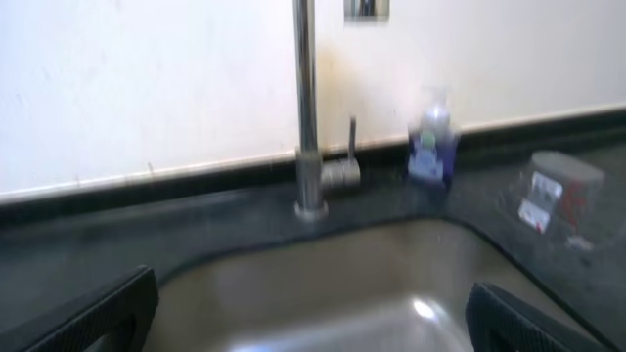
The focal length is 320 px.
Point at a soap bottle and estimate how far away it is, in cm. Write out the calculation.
Position in the image: (433, 138)
Edges: (409, 132), (457, 140)
Size in the image = sqrt((457 - 409)^2 + (140 - 132)^2) = 49 px
Real size: about 7.8 cm
Distance = focal length * real size / size in the image = 320 * 7.8 / 49 = 50.9 cm
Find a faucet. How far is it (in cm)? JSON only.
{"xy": [323, 175], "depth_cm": 46.2}
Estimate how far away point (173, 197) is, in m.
0.515
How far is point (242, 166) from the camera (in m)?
0.530
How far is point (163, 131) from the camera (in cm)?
49.0
